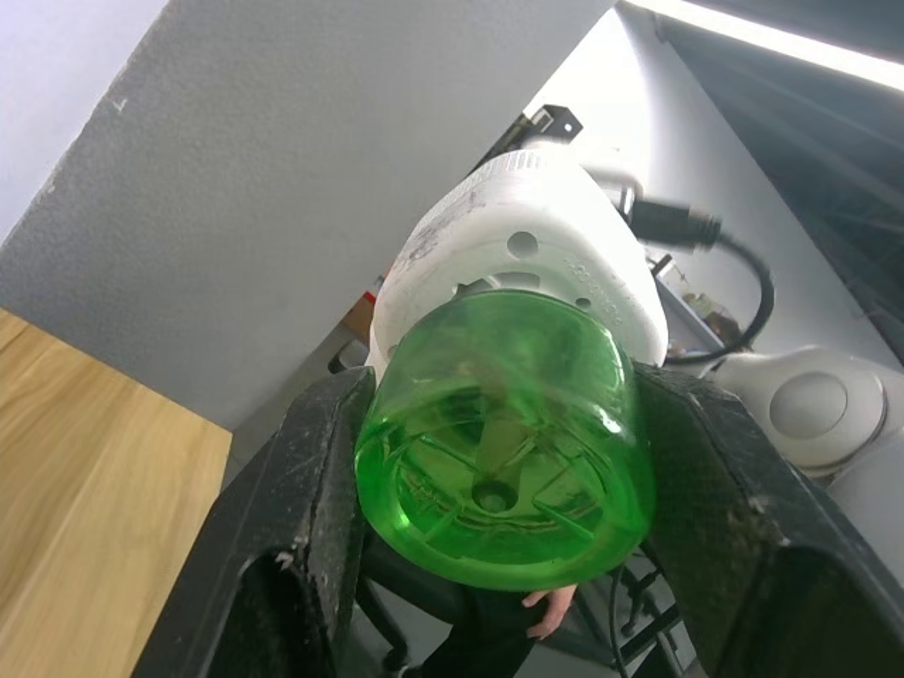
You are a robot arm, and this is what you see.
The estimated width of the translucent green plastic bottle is 4.2 cm.
